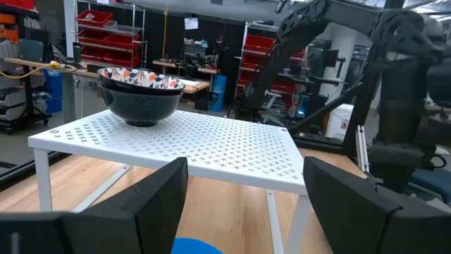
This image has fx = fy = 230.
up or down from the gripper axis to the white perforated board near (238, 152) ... down
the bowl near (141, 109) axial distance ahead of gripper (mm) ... 193
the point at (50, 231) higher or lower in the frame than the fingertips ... lower
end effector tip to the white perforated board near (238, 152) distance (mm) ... 182
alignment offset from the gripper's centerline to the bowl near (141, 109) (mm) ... left: 123 and down: 22
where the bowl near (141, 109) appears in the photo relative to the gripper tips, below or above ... above
